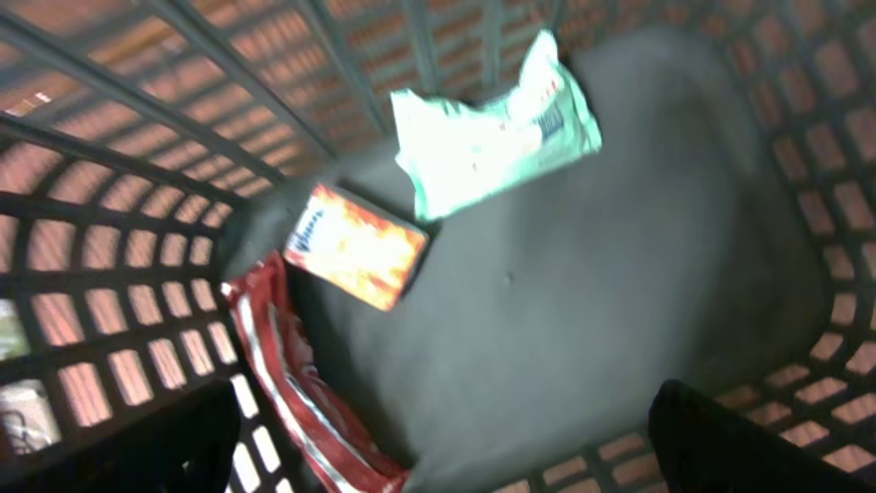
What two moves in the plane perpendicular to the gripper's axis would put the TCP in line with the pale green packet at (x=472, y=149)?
1.9 centimeters right, 1.0 centimeters up.

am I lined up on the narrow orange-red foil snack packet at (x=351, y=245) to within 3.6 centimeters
No.

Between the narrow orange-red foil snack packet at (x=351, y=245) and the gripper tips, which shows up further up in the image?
The narrow orange-red foil snack packet at (x=351, y=245).

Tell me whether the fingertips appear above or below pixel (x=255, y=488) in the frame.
Above.

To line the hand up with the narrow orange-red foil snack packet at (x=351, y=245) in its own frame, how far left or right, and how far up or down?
5.4 centimeters left, 4.6 centimeters down.

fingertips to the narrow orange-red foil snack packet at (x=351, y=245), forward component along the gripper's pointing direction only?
17.2 centimeters.

